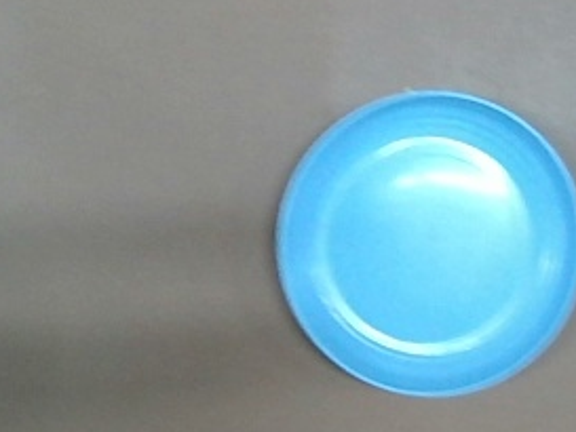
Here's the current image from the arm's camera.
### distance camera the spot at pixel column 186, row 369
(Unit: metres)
roughly 0.562 m

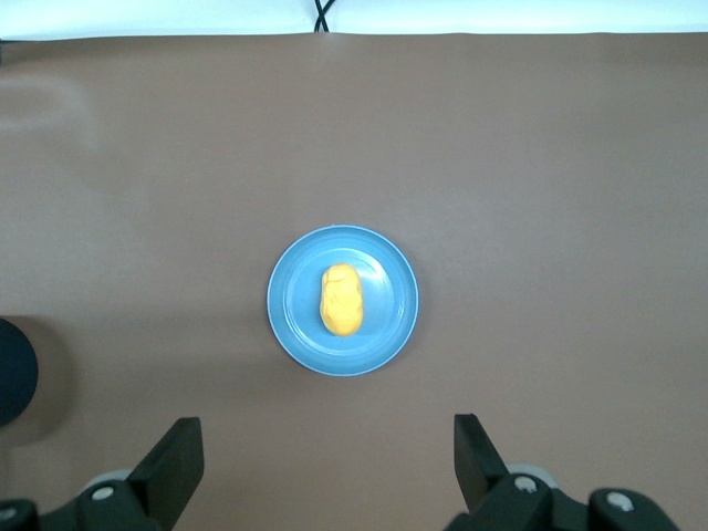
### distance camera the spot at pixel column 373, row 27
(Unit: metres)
roughly 0.585 m

